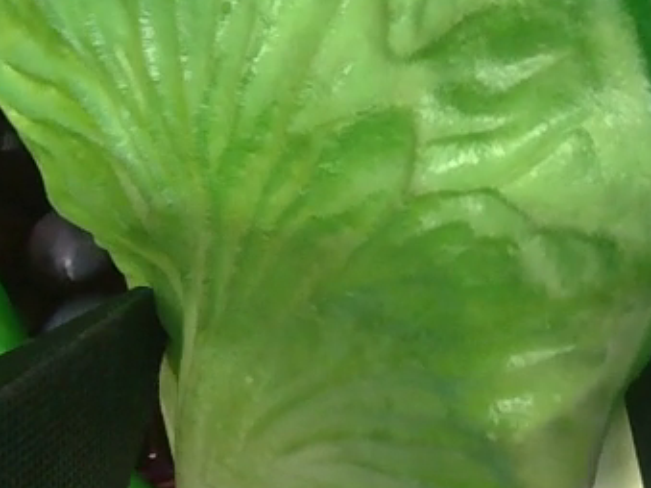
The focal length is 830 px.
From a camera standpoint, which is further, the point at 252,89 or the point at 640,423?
the point at 640,423

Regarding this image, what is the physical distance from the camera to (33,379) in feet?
0.347

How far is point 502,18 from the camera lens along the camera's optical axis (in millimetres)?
90

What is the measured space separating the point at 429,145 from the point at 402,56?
0.010 metres

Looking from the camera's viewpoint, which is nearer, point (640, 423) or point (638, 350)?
point (638, 350)

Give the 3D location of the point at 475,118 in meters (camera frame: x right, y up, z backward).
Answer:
(0.017, 0.014, -0.092)

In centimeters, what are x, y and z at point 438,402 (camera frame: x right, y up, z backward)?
(1.4, -1.9, -10.3)

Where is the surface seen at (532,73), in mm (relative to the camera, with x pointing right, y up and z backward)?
(24, 19, -91)

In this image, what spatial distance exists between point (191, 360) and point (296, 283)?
2.1 cm

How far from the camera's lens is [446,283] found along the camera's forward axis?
0.098 meters

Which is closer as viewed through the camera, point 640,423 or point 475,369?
point 475,369

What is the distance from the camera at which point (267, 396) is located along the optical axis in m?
0.111

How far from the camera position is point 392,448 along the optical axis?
4.19 inches

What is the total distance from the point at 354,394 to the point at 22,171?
0.309 feet

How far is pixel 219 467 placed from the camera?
0.116 meters

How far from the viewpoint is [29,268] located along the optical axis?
0.573 feet

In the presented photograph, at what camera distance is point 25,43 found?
10.7 cm

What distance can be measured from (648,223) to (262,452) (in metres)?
0.058

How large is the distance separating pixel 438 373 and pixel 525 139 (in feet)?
0.101

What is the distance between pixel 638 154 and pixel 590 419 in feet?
0.113

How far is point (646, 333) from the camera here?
0.103 m
